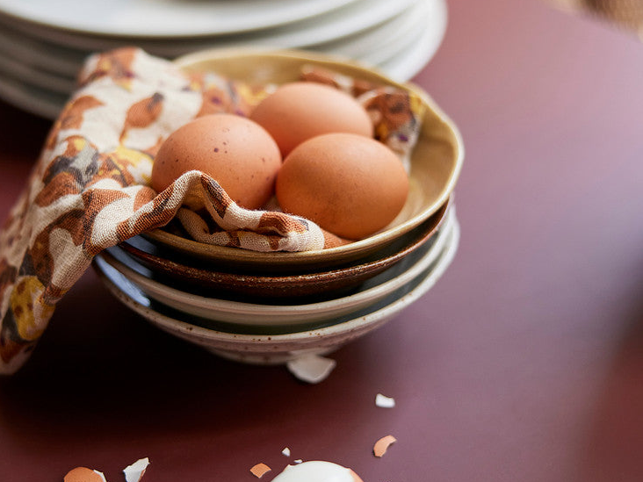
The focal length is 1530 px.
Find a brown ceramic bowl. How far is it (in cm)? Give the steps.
Pixel: (280, 282)
Edges: (114, 259), (425, 252)
Apparent size = √((425 − 114)² + (259 − 252)²) = 311 px
Actual size ≈ 12.2 cm
Depth = focal length × actual size ÷ apparent size = 1530 × 12.2 ÷ 311 = 60.0 cm
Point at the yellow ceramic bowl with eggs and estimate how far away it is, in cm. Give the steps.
Pixel: (422, 167)
Edges: (148, 233), (459, 169)
Apparent size = √((459 − 148)² + (233 − 169)²) = 318 px
Actual size ≈ 13.8 cm
Depth = focal length × actual size ÷ apparent size = 1530 × 13.8 ÷ 318 = 66.4 cm
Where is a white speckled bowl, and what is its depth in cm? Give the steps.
Pixel: (280, 340)
Edges: (132, 309), (438, 279)
Apparent size = √((438 − 132)² + (309 − 279)²) = 307 px
Actual size ≈ 12.3 cm
Depth = focal length × actual size ÷ apparent size = 1530 × 12.3 ÷ 307 = 61.3 cm
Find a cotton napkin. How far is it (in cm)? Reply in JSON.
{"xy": [122, 196], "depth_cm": 61.5}
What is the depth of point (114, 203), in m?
0.612
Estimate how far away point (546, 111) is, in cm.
82.5
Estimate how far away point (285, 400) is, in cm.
63.8
